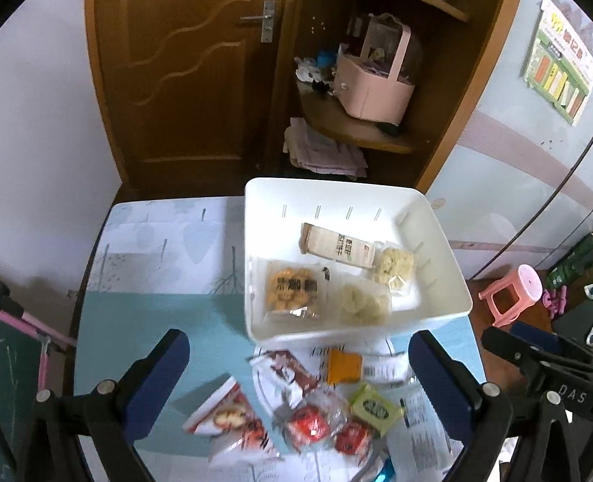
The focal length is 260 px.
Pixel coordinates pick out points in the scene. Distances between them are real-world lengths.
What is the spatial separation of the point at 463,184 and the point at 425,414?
0.690 m

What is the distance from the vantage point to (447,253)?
0.370 meters

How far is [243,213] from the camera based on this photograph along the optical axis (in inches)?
18.33

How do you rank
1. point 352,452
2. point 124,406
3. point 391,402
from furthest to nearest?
point 391,402
point 352,452
point 124,406

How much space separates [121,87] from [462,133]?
133.1cm

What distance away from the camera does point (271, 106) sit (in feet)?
3.500

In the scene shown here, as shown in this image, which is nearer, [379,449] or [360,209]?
[379,449]

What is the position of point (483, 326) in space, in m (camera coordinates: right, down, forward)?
(1.052, 0.460, 1.132)

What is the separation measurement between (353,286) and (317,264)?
7.7 centimetres

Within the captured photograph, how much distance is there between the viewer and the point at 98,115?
88.3 cm

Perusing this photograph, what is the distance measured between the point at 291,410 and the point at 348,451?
9.0 centimetres

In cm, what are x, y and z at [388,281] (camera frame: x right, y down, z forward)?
(14.2, 6.1, 38.3)

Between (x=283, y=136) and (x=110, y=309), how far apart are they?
42.57 inches

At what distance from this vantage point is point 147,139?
3.626ft

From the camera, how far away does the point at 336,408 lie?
10.50 inches

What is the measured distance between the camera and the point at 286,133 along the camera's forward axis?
3.641ft

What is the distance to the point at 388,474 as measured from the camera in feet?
0.698

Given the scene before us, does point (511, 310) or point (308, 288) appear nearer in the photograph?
point (308, 288)

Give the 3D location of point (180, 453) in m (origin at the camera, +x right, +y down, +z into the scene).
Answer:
(-0.145, 0.259, 0.220)

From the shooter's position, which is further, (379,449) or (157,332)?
(157,332)

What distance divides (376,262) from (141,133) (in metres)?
1.260

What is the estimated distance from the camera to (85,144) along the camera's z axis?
83.9 centimetres

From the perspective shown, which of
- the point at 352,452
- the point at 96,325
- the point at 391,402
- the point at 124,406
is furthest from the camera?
the point at 96,325
